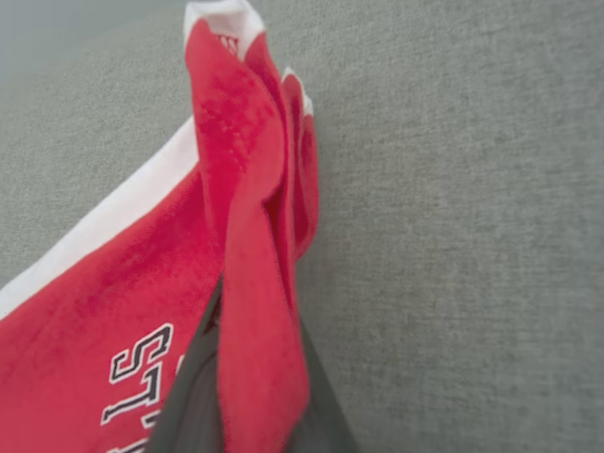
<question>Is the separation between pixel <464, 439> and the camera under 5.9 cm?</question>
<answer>No</answer>
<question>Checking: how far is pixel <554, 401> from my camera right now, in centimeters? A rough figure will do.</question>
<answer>Around 10 cm</answer>
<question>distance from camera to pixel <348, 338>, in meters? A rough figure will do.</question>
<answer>Around 0.12 m</answer>
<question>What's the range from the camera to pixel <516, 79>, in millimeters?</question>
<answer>Around 144 mm</answer>
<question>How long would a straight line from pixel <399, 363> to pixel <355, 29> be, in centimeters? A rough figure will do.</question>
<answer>Around 14 cm</answer>
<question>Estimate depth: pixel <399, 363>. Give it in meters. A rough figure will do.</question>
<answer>Around 0.12 m</answer>
